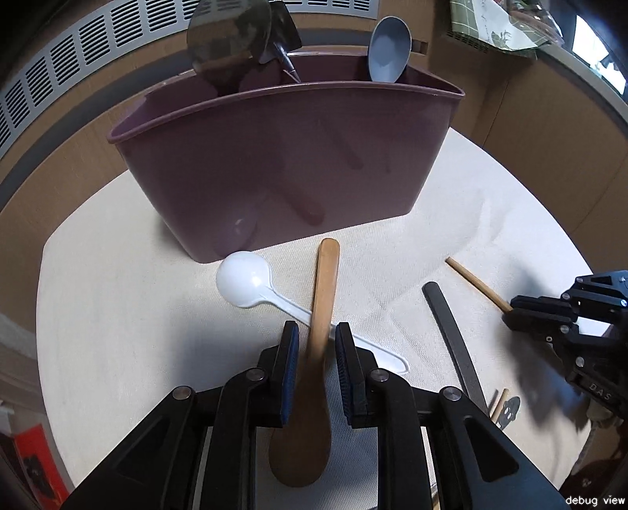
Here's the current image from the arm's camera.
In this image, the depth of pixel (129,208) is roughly 184 mm.
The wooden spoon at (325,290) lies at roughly 142 mm from the camera.
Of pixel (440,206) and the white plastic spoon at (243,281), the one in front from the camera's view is the white plastic spoon at (243,281).
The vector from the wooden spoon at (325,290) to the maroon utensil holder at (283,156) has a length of 79 mm.
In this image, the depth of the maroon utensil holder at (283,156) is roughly 106 mm.
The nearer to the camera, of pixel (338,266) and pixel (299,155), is pixel (299,155).
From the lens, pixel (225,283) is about 146 mm away.
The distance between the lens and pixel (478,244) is 168 mm.
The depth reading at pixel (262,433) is 103 mm.
